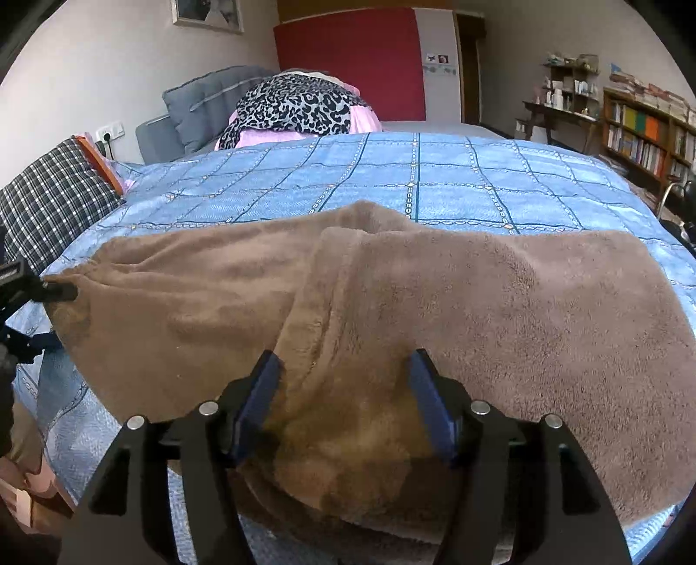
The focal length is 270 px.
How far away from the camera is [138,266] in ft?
0.817

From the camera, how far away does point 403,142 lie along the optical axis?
0.585m

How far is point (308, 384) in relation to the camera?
0.110m

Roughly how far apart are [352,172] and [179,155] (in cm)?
128.4

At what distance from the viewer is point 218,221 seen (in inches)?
15.10

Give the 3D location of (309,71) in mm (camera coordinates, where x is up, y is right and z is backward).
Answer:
(1853, -298, -1748)

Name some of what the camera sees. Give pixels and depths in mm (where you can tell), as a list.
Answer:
- blue patterned bedspread (435, 174): 451 mm
- plaid pillow (52, 191)

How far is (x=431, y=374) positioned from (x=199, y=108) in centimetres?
172.3

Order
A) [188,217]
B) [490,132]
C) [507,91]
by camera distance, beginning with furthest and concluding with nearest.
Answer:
[507,91]
[490,132]
[188,217]

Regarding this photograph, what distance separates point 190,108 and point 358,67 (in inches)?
100.22

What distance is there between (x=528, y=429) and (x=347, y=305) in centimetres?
9.5

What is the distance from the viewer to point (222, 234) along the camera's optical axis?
0.271 meters

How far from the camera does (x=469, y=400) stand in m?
0.075

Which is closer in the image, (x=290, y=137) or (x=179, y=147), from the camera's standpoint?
(x=290, y=137)

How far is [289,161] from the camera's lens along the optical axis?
594 millimetres

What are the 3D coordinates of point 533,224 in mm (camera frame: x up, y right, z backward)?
(85, 255, -291)

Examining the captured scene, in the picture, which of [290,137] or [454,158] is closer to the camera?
[454,158]

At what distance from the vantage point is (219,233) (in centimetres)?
27.3
